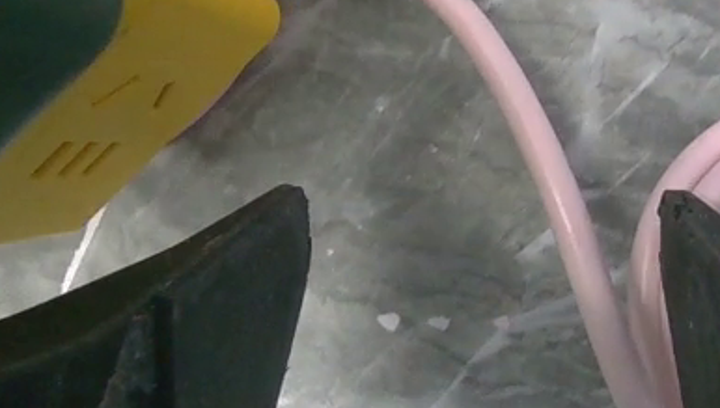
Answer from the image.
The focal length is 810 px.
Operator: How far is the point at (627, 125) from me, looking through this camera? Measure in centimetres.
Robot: 16.2 centimetres.
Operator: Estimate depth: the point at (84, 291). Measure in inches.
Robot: 4.1 inches.
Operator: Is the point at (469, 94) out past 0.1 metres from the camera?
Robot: Yes.
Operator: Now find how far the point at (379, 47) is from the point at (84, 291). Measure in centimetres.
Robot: 9.1 centimetres.
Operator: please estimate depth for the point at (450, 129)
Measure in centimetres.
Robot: 17.2 centimetres.
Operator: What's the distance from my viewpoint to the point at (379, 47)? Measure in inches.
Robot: 6.9 inches.
